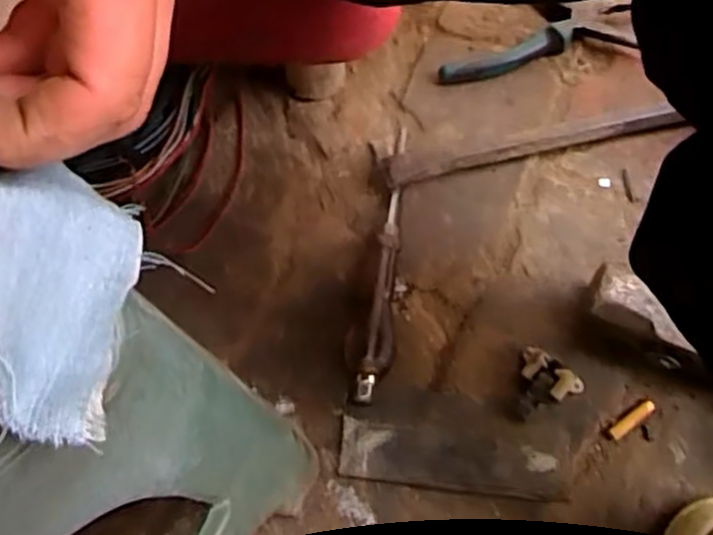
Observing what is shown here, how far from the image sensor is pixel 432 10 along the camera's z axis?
0.617 meters

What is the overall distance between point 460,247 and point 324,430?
16.0cm

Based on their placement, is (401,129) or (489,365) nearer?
(489,365)

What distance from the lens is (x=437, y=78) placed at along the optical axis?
23.06 inches

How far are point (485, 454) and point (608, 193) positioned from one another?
8.32 inches

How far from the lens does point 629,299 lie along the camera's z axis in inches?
18.04

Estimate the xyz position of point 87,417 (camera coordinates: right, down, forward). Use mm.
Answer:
(-62, 35, 176)

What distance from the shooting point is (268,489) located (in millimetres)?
380

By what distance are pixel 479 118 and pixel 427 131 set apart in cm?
4.1

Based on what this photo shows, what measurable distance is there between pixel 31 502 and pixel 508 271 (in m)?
0.375

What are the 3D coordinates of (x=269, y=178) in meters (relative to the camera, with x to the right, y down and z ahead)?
(-0.064, -0.066, 0.558)

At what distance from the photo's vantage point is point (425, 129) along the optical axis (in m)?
0.569

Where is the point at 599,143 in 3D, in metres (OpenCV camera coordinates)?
(0.179, -0.091, 0.558)

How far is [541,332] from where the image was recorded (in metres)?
0.496

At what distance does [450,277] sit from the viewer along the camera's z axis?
526 mm

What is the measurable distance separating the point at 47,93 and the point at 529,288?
15.24 inches

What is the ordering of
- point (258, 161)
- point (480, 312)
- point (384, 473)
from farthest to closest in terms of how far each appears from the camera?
point (258, 161) → point (480, 312) → point (384, 473)

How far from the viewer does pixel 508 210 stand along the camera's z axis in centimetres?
54.0

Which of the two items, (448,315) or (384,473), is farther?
(448,315)

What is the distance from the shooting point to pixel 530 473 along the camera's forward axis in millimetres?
452

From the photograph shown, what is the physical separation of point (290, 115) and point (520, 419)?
28.2 cm

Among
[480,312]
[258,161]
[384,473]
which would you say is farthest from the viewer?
[258,161]

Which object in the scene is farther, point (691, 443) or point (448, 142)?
point (448, 142)
